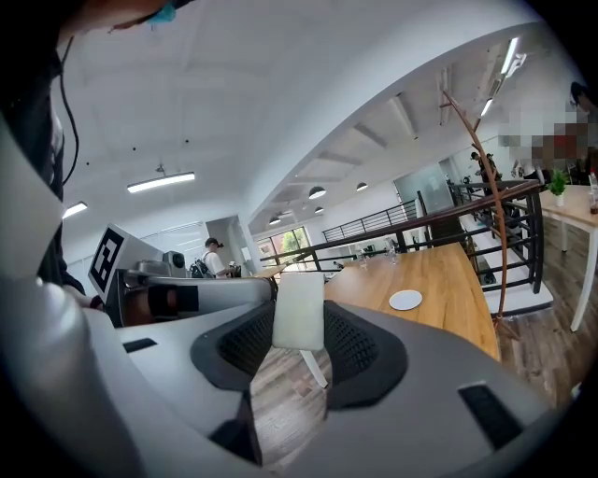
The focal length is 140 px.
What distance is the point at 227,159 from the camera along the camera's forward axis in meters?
2.787

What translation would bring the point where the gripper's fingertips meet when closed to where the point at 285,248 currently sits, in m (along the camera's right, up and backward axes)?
(-0.715, -0.598, -6.297)

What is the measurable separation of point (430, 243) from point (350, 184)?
561.9 centimetres

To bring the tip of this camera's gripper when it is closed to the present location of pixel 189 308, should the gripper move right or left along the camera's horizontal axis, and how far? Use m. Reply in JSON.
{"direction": "left", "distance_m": 0.079}

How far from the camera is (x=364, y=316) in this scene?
0.074 m

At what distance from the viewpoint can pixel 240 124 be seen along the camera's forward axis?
2032 millimetres

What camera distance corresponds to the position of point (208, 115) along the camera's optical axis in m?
1.585

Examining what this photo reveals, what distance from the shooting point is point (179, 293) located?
8.5 centimetres

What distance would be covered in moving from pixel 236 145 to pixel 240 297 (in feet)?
10.874

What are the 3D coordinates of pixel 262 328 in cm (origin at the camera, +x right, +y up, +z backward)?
(-2.7, -6.5, -8.5)

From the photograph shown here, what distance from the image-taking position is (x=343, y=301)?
2.493ft

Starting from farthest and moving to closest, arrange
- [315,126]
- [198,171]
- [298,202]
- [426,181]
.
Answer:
[298,202], [426,181], [198,171], [315,126]

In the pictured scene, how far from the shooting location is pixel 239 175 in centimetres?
329.4

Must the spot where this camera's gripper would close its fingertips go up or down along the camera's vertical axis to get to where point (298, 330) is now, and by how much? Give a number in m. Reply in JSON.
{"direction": "down", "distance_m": 0.021}

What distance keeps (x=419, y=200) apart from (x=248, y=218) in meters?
5.719

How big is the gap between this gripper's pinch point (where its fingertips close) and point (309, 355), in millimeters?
1053

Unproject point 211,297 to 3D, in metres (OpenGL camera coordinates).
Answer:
(-0.067, -0.047, -0.090)

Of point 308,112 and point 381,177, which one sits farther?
point 381,177

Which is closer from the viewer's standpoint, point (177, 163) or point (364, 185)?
point (177, 163)

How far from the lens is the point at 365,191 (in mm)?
5646

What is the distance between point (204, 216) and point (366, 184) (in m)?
5.484

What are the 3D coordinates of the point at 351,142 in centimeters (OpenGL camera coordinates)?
(156.7, 286.6, -380.6)

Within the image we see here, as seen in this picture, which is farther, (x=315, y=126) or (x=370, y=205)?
(x=370, y=205)

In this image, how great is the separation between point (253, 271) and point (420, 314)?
358.9 centimetres

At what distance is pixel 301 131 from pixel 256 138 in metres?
1.323

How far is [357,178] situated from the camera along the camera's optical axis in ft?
18.555

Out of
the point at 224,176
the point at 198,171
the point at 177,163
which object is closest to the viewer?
the point at 177,163
